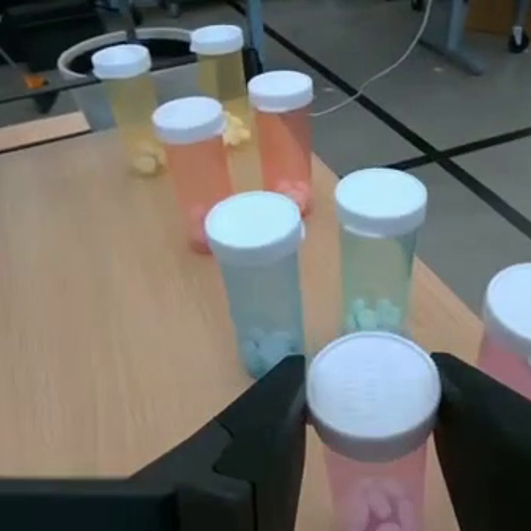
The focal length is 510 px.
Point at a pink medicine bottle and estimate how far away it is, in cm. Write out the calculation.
Pixel: (279, 89)
Opposite edges: (259, 142), (309, 142)
Apparent span = 309 - 259 = 50 px
True span ≈ 2.2 cm
Depth = focal length × true span / apparent span = 510 × 2.2 / 50 = 22.4 cm
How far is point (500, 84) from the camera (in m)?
2.755
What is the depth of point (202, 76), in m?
0.270
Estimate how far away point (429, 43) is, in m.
3.182
